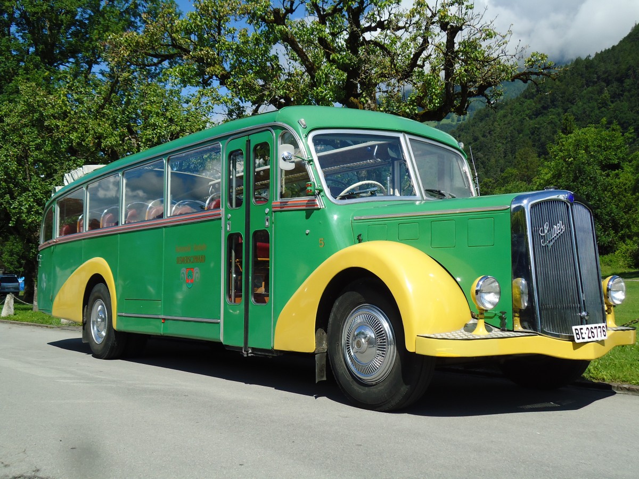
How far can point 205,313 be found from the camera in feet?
26.7

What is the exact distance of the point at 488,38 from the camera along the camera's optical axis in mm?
15906

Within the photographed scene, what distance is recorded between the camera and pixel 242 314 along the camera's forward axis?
7.47 metres

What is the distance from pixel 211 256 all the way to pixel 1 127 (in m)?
17.8

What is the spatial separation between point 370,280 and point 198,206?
3.26 meters

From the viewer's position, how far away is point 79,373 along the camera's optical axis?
866cm

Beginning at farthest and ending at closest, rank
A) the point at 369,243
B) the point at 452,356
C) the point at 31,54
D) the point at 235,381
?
the point at 31,54 → the point at 235,381 → the point at 369,243 → the point at 452,356

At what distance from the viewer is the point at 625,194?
63.5 metres

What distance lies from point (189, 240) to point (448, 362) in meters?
4.02

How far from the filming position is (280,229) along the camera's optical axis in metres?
7.12

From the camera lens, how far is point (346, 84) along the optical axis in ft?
55.6

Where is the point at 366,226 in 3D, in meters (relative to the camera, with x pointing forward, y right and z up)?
(6.54, 0.46, 0.12)

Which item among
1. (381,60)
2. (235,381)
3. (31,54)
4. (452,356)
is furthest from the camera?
(31,54)

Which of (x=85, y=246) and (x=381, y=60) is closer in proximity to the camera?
(x=85, y=246)

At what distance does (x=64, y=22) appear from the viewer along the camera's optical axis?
28.5 meters

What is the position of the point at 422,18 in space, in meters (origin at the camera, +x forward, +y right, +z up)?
(16.06, 2.48, 5.33)

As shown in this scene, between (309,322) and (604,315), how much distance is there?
110 inches

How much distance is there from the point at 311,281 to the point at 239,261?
1419 mm

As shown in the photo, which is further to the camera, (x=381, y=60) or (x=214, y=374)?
(x=381, y=60)

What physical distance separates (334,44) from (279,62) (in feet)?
5.09

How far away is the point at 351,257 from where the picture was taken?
6141 mm

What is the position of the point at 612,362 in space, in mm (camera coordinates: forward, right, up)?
(8180, 3593, -1514)

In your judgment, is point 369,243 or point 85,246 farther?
point 85,246
